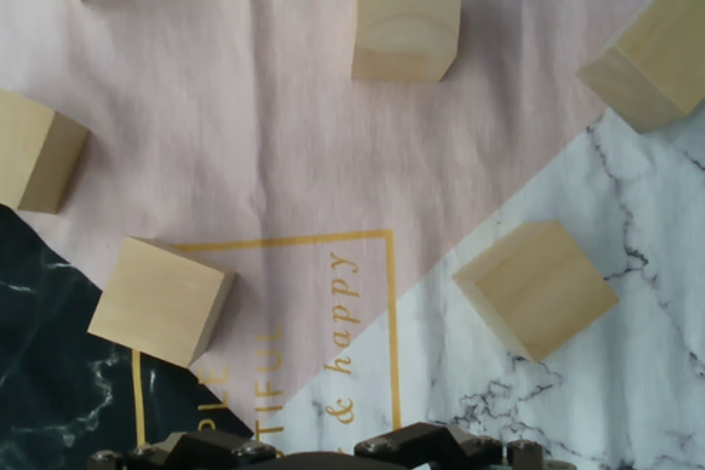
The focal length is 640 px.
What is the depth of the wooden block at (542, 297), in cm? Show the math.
Physical size ≈ 7.0 cm
Edge pixels: (500, 241), (571, 336)
Size in pixels = √((571 − 500)² + (336 − 241)²) = 119 px
Distance from the camera = focal length × physical size ÷ size in pixels = 640 × 7.0 ÷ 119 = 37.6 cm
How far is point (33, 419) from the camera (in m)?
0.420
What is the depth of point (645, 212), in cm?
42.9
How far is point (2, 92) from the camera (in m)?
0.363
